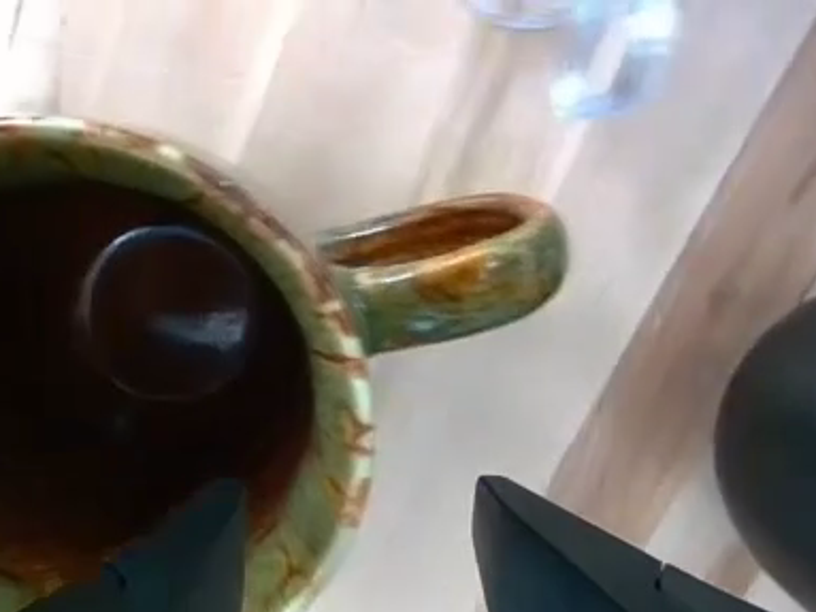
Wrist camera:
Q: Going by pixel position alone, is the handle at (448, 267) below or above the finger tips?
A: above
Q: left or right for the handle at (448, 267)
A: right
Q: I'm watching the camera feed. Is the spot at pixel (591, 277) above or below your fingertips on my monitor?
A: above
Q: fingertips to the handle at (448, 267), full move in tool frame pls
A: right: 1.4 cm, then up: 3.4 cm, then forward: 2.4 cm
